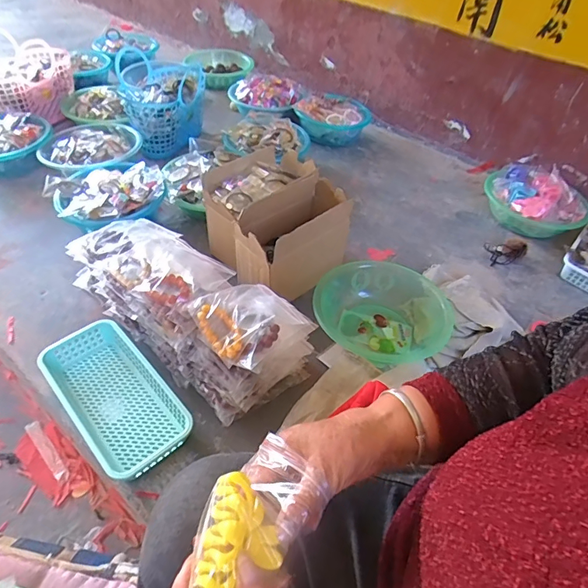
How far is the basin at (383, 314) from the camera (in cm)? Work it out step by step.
Opposite edges: (313, 313), (454, 313)
Physical size ≈ 26.2 cm
Size in the image = 454 − 313 = 141 px
Focal length ≈ 430 px
Distance = focal length × physical size / size in the image = 430 × 26.2 / 141 = 79.9 cm
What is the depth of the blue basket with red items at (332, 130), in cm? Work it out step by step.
Opposite edges: (295, 114), (371, 114)
Physical size ≈ 22.8 cm
Size in the image = 371 − 295 = 76 px
Distance = focal length × physical size / size in the image = 430 × 22.8 / 76 = 129.0 cm
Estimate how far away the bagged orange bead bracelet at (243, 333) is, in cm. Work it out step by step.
Opposite edges: (192, 303), (286, 303)
Physical size ≈ 14.1 cm
Size in the image = 286 − 192 = 94 px
Distance = focal length × physical size / size in the image = 430 × 14.1 / 94 = 64.5 cm
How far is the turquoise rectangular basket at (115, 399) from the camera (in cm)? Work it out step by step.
Opposite edges: (74, 332), (160, 462)
Physical size ≈ 24.1 cm
Size in the image = √((160 − 74)² + (462 − 332)²) = 156 px
Distance = focal length × physical size / size in the image = 430 × 24.1 / 156 = 66.4 cm
